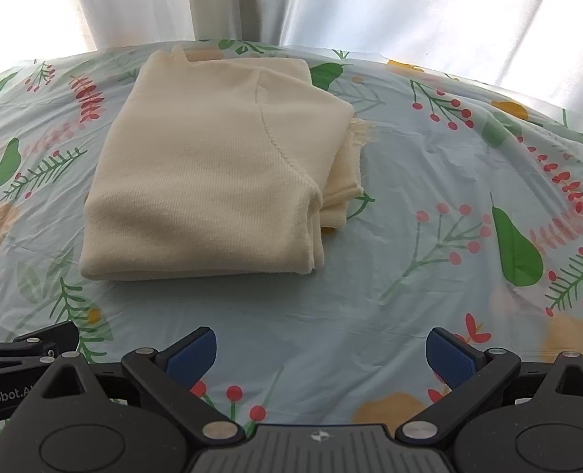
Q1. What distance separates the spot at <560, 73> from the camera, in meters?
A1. 0.352

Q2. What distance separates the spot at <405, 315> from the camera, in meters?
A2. 0.237

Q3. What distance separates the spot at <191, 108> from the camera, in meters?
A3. 0.292

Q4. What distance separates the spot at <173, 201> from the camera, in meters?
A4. 0.225

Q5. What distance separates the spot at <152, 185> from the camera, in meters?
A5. 0.233

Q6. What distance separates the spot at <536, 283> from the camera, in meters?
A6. 0.248

